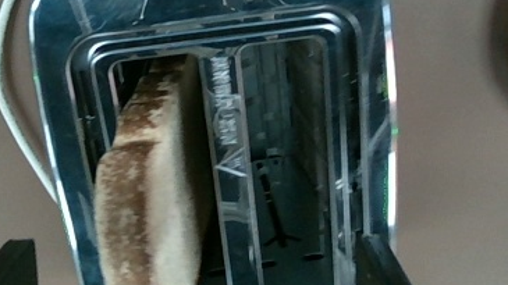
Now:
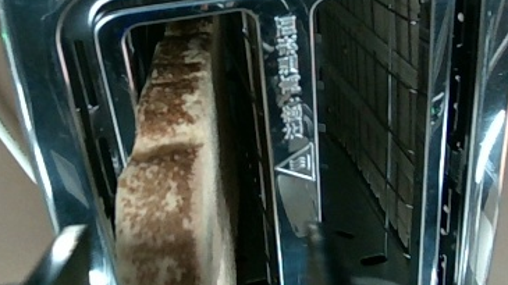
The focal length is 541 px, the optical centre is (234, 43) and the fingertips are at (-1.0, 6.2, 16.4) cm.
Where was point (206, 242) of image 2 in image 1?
[156, 204]
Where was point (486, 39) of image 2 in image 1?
[365, 76]
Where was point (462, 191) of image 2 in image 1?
[361, 195]
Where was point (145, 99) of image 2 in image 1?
[125, 112]
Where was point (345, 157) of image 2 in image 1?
[307, 181]
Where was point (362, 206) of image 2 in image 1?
[313, 218]
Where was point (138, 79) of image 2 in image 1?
[123, 100]
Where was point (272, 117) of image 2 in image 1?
[213, 128]
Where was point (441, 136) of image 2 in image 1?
[341, 148]
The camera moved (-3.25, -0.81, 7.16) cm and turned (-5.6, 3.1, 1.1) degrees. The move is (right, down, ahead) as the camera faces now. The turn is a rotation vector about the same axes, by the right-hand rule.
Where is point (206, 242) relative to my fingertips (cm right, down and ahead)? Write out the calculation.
Same point in image 1: (156, 204)
Lens distortion: small
With the camera's turn undone = (156, 204) rotated by (5.6, -3.1, -1.1) degrees = (131, 151)
Shift in y = 151 − 242 = -91 px
Pixels from centre = 151 − 43 = 108 px
Depth = (focal length × move down − pixels from centre × move ahead) ÷ shift = (541 × (-0.81) − 108 × 7.16) ÷ (-91) = (-438.21 − 773.28) ÷ (-91) = -1211.49 ÷ (-91) = 13.3 cm
Right of the camera = (x − centre x) × depth ÷ focal length = (206 − 234) × 13.3 ÷ 541 = -0.7 cm
Down from the camera = (y − centre y) × depth ÷ focal length = (242 − 43) × 13.3 ÷ 541 = 4.9 cm
From the fingertips = (right, down, depth) − fingertips = (-0.7, 4.9, 13.3) − (-1.0, 6.2, 16.4) = (0.3, -1.3, -3.1) cm
Between the fingers? maybe
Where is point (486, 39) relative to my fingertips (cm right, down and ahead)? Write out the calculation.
Same point in image 1: (365, 76)
Lens distortion: small
With the camera's turn undone = (365, 76) rotated by (5.6, -3.1, -1.1) degrees = (334, 21)
Shift in x = 334 − 486 = -152 px
Pixels from centre = 334 − 234 = 100 px
Depth = (focal length × move right − pixels from centre × move ahead) ÷ shift = (541 × (-3.25) − 100 × 7.16) ÷ (-152) = (-1758.25 − 716) ÷ (-152) = -2474.25 ÷ (-152) = 16.3 cm
Right of the camera = (x − centre x) × depth ÷ focal length = (486 − 234) × 16.3 ÷ 541 = 7.6 cm
Down from the camera = (y − centre y) × depth ÷ focal length = (39 − 43) × 16.3 ÷ 541 = -0.1 cm
From the fingertips = (right, down, depth) − fingertips = (7.6, -0.1, 16.3) − (-1.0, 6.2, 16.4) = (8.6, -6.3, -0.1) cm
Between the fingers? no
